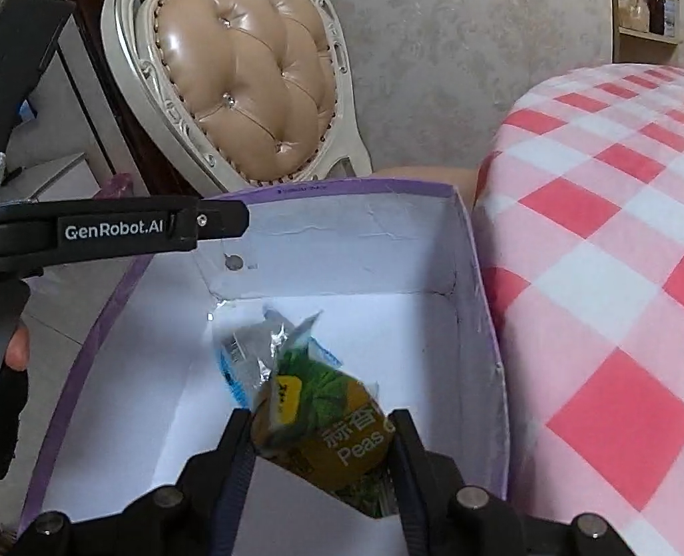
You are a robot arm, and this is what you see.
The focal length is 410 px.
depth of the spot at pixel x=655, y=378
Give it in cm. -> around 13.8 cm
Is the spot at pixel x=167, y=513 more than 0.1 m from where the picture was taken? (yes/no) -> no
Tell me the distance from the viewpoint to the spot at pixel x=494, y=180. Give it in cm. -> around 27.7 cm
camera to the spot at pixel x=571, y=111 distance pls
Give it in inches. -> around 14.2 in
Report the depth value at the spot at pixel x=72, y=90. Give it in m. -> around 1.657 m
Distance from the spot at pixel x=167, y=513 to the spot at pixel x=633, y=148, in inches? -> around 16.1 in
